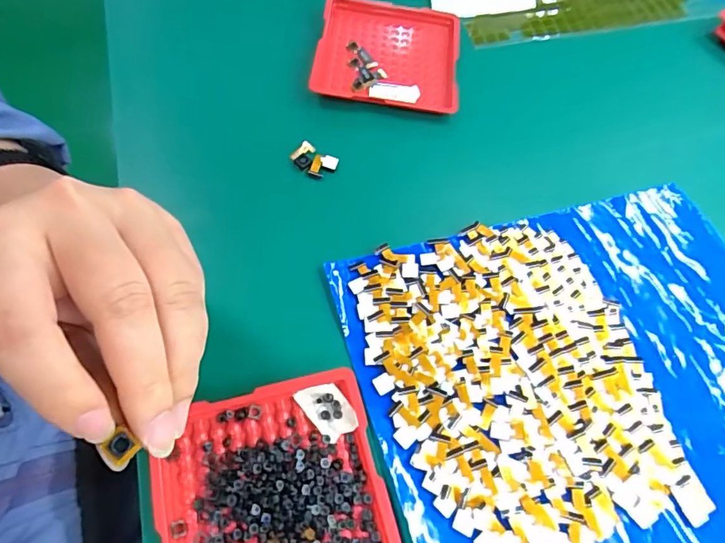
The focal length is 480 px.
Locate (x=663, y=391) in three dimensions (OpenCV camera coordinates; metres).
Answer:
(0.150, 0.060, 0.264)

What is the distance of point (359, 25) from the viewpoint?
1.164ft

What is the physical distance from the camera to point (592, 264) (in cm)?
29.2

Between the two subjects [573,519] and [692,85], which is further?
[692,85]

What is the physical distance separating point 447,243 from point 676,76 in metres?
0.252

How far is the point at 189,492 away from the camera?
0.711 ft

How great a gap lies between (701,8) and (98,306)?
52.1cm

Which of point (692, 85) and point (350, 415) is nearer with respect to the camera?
point (350, 415)

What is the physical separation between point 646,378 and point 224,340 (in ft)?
0.713

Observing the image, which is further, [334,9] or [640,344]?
[334,9]

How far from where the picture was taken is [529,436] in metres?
0.245

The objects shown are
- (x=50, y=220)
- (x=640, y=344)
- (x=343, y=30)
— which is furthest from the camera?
(x=343, y=30)

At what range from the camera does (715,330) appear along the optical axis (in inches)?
11.16

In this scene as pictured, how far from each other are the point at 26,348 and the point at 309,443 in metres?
0.145

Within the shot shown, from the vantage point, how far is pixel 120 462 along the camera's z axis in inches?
5.29

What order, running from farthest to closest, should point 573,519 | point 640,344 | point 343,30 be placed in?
point 343,30
point 640,344
point 573,519

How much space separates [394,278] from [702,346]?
0.167 meters

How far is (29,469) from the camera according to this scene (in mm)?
225

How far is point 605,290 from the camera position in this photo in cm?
28.7

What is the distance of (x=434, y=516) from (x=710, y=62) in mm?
388

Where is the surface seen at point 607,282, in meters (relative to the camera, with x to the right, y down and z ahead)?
(0.137, 0.005, 0.290)

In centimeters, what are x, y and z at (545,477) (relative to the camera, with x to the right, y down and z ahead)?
(8.3, 9.5, 23.7)

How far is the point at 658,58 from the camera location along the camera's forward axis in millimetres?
387
